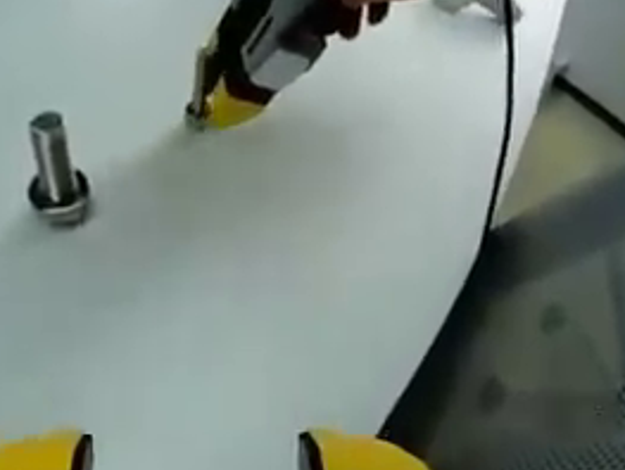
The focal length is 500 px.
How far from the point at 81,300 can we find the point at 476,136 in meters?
0.330

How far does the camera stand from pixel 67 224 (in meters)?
0.262

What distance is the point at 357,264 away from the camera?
0.297 meters

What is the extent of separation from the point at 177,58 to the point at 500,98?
12.10 inches

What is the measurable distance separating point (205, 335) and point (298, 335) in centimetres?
4.8

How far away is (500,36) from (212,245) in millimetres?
476

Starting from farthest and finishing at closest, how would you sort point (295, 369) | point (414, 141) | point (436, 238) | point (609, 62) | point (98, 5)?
1. point (609, 62)
2. point (98, 5)
3. point (414, 141)
4. point (436, 238)
5. point (295, 369)

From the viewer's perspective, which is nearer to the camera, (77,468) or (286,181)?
(77,468)

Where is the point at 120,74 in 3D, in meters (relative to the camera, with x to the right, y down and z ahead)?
(-0.143, -0.124, 0.350)

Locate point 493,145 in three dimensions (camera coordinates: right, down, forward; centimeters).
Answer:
(15.7, -7.2, 40.7)

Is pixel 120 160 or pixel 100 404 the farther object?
pixel 120 160

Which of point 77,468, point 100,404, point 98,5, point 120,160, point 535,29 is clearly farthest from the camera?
point 535,29

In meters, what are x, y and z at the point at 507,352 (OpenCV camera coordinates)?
(0.116, 0.067, 0.275)

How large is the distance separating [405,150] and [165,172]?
0.177 m

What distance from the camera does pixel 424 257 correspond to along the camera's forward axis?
313mm

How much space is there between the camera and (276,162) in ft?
1.087

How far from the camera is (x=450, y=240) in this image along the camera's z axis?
0.327 m

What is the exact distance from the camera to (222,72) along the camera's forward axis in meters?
0.311

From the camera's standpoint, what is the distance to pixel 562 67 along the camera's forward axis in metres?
2.290

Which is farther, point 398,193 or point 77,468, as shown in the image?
point 398,193

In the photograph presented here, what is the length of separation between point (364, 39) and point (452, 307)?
0.285 m

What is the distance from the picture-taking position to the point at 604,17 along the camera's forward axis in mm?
2010

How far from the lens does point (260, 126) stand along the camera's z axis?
348mm
